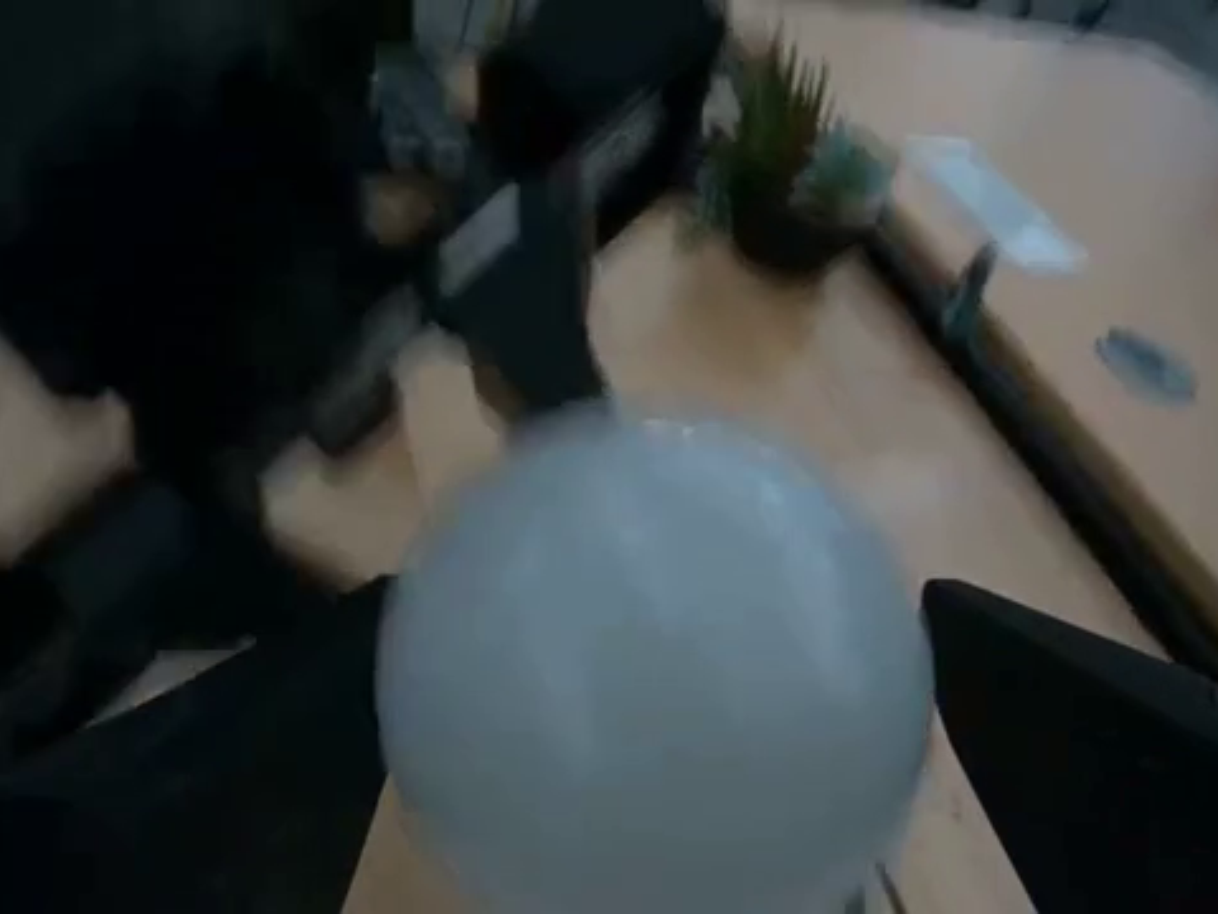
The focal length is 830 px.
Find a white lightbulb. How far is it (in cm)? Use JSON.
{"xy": [658, 658], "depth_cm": 8.0}
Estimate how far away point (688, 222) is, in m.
0.554
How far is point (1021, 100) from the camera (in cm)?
85.5
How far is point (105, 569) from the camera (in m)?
0.110
